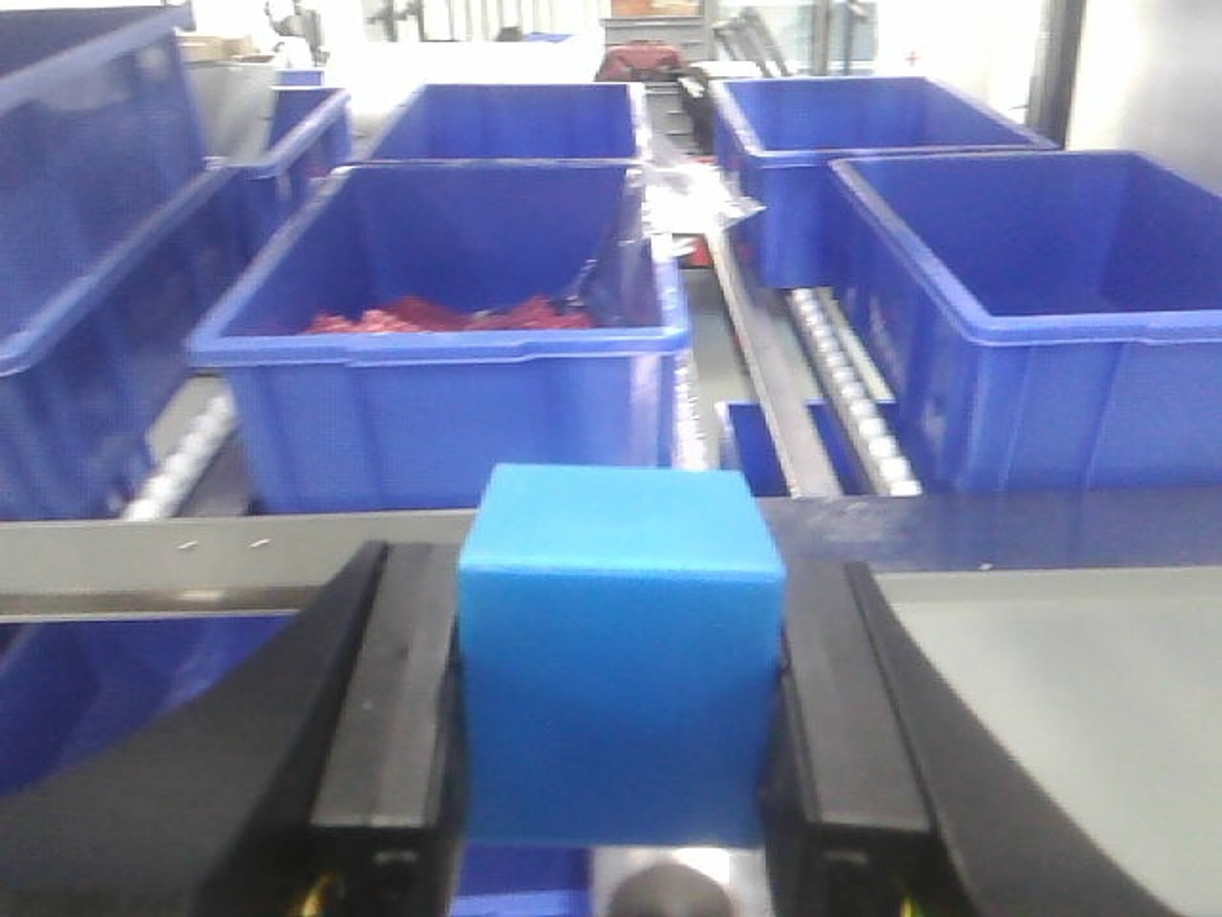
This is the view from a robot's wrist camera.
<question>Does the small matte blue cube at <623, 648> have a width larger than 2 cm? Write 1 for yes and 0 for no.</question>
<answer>1</answer>
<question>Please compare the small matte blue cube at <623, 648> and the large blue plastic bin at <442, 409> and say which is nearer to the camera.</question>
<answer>The small matte blue cube.</answer>
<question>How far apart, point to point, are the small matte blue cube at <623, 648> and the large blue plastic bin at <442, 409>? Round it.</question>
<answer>0.60 m.</answer>
